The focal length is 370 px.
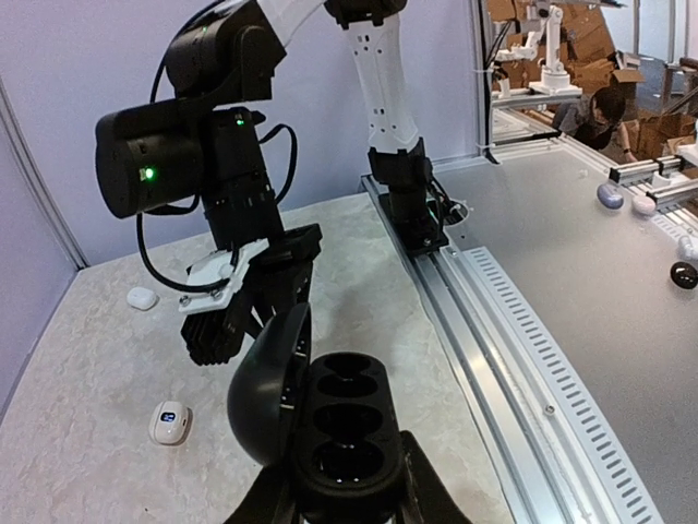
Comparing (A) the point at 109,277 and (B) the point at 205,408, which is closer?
(B) the point at 205,408

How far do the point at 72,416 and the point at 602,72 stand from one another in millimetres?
4552

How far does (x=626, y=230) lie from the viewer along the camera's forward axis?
0.50 meters

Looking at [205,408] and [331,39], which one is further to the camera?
[331,39]

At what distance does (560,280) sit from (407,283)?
0.711ft

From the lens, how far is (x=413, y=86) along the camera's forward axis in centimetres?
70.1

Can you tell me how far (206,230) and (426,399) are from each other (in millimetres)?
621

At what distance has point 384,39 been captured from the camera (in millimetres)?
397

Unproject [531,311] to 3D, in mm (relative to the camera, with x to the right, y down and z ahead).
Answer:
(231, 68, 421)

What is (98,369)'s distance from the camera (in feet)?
1.52

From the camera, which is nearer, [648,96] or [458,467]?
[458,467]

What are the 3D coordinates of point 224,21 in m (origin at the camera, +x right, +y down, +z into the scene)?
(-0.083, -0.160, 0.208)

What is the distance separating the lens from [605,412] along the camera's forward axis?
11.51 inches

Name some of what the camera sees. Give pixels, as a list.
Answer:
- black case (340, 428)

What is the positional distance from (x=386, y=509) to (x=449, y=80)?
31.23 inches

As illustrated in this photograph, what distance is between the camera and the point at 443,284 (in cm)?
49.5

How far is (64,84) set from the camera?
55.9 cm

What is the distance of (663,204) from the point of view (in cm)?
52.6
